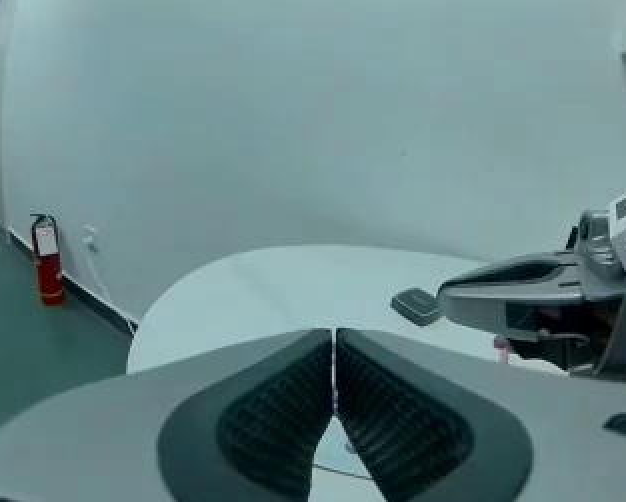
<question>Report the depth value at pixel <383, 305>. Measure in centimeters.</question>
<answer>48.7 centimeters</answer>
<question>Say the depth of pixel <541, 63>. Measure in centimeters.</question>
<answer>48.0 centimeters</answer>
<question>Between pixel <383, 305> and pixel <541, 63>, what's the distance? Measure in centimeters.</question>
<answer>62.7 centimeters</answer>
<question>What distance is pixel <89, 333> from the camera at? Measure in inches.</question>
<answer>51.1 inches</answer>
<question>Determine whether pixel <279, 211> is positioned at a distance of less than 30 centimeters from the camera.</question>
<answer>No</answer>
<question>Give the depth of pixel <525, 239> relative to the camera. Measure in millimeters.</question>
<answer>631 millimeters</answer>
